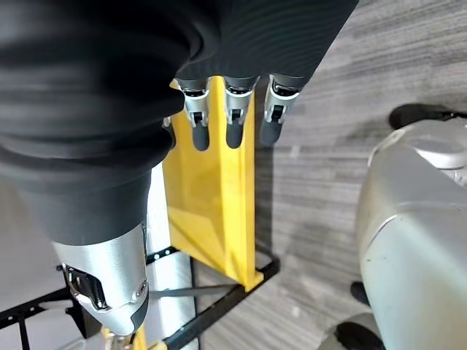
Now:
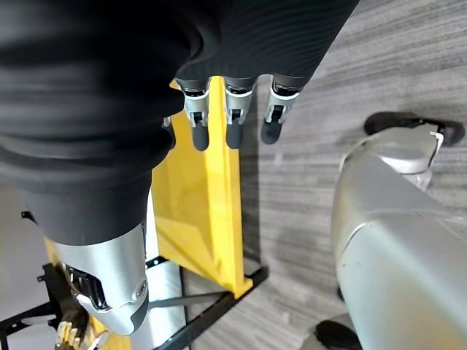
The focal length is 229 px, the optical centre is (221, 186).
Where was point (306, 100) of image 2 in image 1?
[328, 89]
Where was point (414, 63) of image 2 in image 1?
[447, 52]
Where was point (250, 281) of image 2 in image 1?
[261, 274]
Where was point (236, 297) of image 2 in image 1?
[246, 290]
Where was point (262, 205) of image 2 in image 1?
[275, 199]
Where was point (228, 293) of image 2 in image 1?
[238, 286]
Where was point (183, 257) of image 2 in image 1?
[194, 247]
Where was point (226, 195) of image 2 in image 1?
[240, 187]
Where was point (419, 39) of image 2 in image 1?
[453, 26]
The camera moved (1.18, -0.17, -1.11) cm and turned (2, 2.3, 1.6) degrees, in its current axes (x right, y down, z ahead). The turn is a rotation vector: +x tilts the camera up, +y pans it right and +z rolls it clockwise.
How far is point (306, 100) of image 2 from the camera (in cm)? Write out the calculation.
Same point in image 1: (328, 89)
Lens distortion: small
Corrected for the turn = (328, 89) rotated by (-2, -2.3, -1.6) degrees = (313, 97)
Parallax in x = 313 - 306 = 7 px, too small to triangulate
Depth ≈ 60.1 cm
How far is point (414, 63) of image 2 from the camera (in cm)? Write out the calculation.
Same point in image 1: (447, 52)
Lens distortion: small
Corrected for the turn = (447, 52) rotated by (-2, -2.3, -1.6) degrees = (422, 61)
Parallax in x = 422 - 414 = 8 px, too small to triangulate
Depth ≈ 45.9 cm
